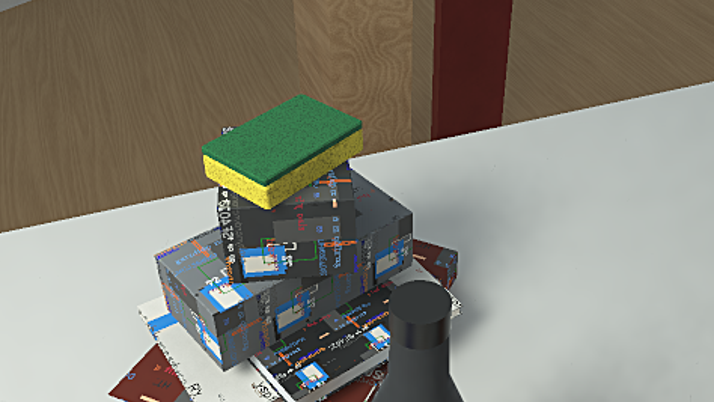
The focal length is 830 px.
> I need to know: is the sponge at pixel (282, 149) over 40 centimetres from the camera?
yep
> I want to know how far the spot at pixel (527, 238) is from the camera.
about 78.1 centimetres
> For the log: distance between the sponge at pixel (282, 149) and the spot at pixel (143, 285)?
about 26.6 centimetres
